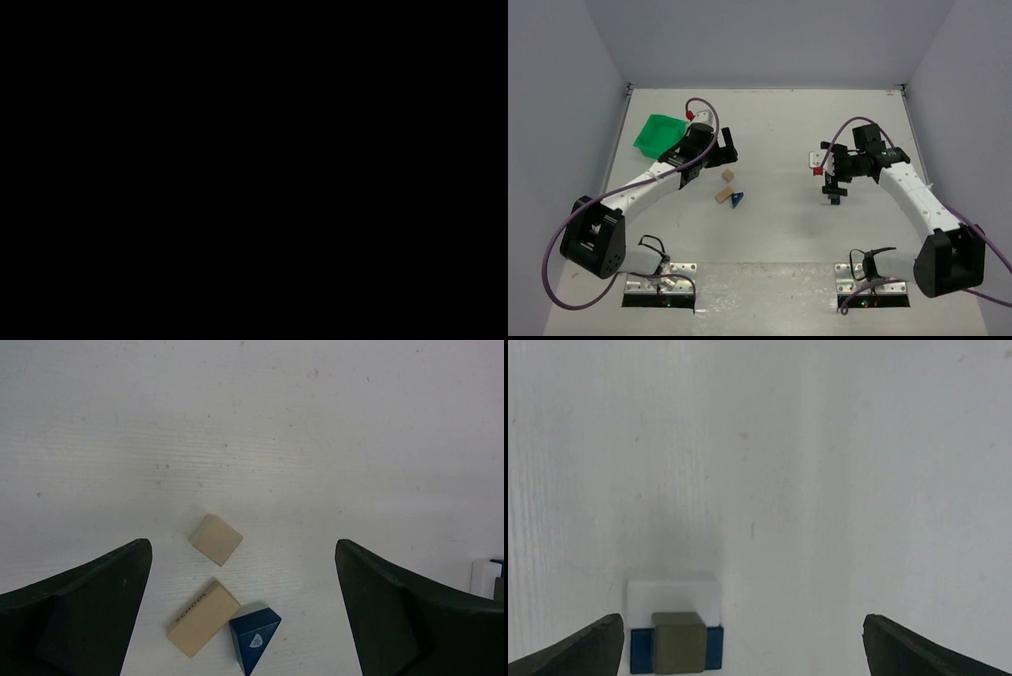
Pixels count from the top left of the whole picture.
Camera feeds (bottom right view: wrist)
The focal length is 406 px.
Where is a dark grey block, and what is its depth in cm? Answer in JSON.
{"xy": [678, 642], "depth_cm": 23.2}
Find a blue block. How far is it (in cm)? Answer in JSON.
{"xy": [714, 651], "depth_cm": 26.4}
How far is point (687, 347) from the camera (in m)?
0.243
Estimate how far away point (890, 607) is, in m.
0.318
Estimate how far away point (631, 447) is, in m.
0.242
